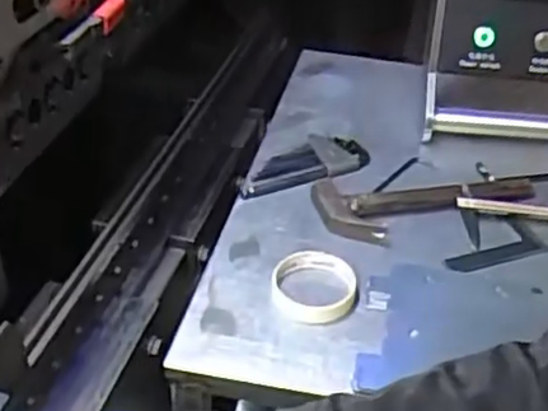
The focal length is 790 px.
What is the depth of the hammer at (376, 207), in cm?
89.3
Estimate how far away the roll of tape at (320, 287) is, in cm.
77.7
